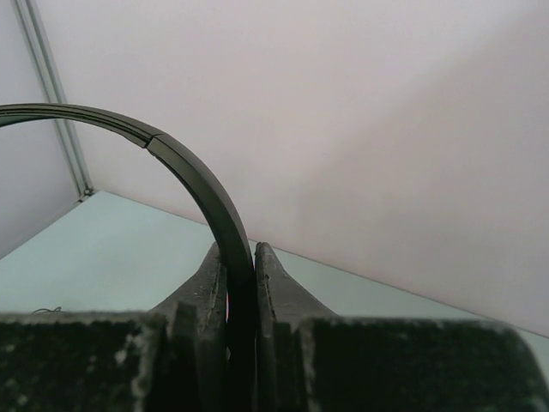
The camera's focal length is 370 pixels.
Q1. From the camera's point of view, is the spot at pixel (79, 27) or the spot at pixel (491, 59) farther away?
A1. the spot at pixel (79, 27)

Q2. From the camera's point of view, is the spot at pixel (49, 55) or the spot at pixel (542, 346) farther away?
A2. the spot at pixel (49, 55)

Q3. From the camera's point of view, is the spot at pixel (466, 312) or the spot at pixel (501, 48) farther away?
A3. the spot at pixel (466, 312)

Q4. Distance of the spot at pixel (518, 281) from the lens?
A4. about 57.7 cm

